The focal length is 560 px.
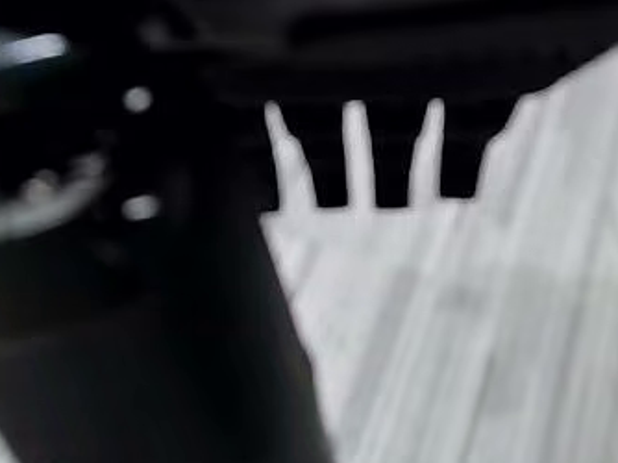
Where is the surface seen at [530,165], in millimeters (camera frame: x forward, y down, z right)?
(728, -90, 303)

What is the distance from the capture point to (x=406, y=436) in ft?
1.993

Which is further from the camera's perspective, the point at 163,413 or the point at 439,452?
the point at 439,452

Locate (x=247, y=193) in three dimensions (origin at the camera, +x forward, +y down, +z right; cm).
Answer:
(7.5, -0.5, -0.8)

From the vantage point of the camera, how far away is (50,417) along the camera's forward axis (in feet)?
0.234

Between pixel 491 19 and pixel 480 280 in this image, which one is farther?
pixel 480 280

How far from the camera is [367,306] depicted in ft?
2.241

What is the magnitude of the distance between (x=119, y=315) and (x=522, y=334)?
0.642 meters

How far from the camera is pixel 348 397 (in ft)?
2.100

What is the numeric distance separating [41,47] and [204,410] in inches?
1.80

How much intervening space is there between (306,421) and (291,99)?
0.051 metres

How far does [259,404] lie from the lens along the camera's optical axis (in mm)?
80

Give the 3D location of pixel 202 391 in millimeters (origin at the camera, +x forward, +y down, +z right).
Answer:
(73, 20, -13)

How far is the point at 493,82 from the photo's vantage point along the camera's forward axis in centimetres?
7.1

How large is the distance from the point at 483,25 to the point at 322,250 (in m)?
0.670

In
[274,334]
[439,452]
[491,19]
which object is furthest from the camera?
[439,452]

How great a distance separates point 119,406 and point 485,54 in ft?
0.198

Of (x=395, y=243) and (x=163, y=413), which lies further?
(x=395, y=243)

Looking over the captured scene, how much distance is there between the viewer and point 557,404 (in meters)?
0.594

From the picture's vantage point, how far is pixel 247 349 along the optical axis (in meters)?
0.076

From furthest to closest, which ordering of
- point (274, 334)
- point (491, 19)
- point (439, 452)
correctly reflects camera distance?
1. point (439, 452)
2. point (274, 334)
3. point (491, 19)

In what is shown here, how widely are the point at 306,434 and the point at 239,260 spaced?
3.4 centimetres

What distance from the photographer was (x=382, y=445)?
0.609 m
